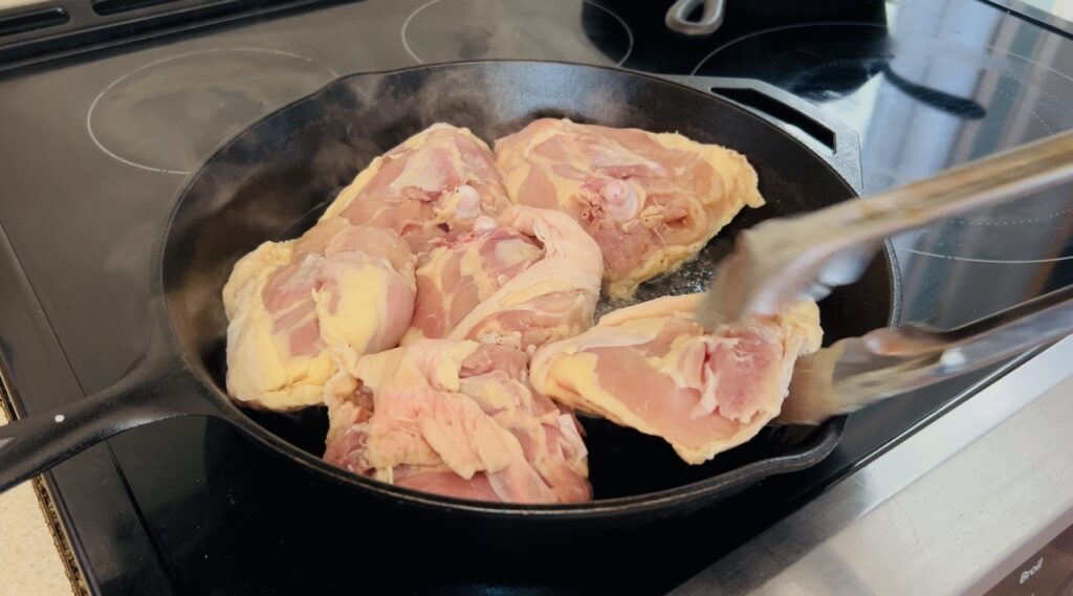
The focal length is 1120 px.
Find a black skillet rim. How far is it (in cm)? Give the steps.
Position in the image: (500, 509)
Endpoints: (162, 306), (844, 423)
Apparent span = √((844 − 162)² + (423 − 306)²) = 692 px
Physical span ≈ 24.7 cm
Distance = focal length × physical span ÷ apparent span = 1120 × 24.7 ÷ 692 = 40.0 cm
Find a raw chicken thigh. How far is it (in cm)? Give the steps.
Position in the image: (680, 372)
Endpoints: (532, 376), (817, 349)
Apparent span = √((817 − 532)² + (376 − 349)²) = 286 px
Physical span ≈ 11.6 cm
Distance = focal length × physical span ÷ apparent span = 1120 × 11.6 ÷ 286 = 45.4 cm
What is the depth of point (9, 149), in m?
0.61
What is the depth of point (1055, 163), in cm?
35.6
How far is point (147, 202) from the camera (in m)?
0.58
